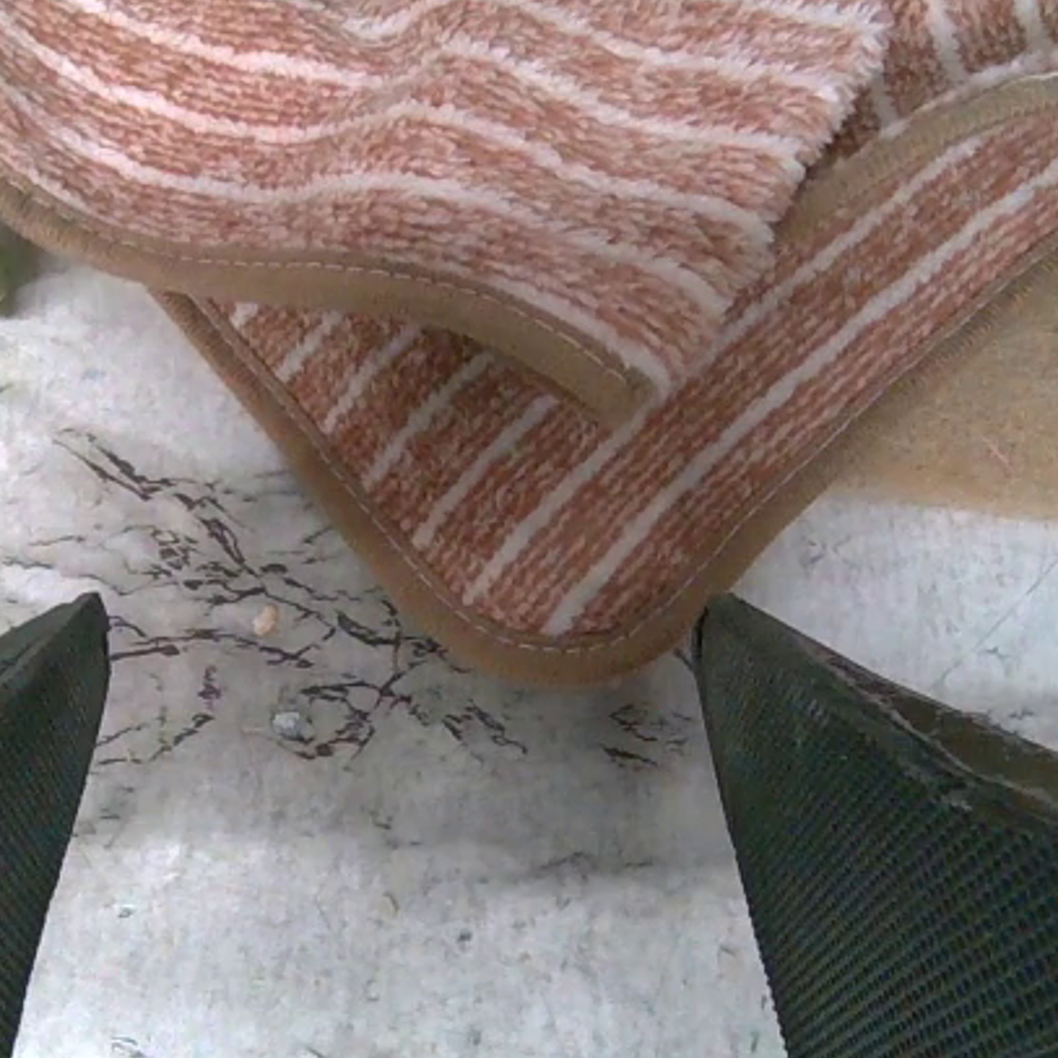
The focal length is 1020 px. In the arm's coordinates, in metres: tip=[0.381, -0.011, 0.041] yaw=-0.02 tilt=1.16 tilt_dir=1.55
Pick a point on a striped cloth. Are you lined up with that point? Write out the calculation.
Striped cloth: pixel (1054, 79)
Going straight down, the gripper lands at: (384, 658)
Offset right in the picture ≈ 0.092 m
Offset up in the picture ≈ 0.069 m
Picture right, in the arm's axes = (cos(yaw), sin(yaw)) = (cos(-0.02), sin(-0.02)) = (1.000, -0.020)
Picture up, in the arm's axes = (-sin(yaw), cos(yaw)) = (0.020, 1.000)
Move = offset right × picture right + offset up × picture up = 0.092 × (1.000, -0.020) + 0.069 × (0.020, 1.000) = (0.093, 0.067) m
New position = tip + move = (0.381, -0.011) + (0.093, 0.067) = (0.474, 0.056) m
Length of the move = √(0.093² + 0.067²) = 0.115 m
Lined up (within 0.02 m)? 0.115 ≥ 0.02, so no
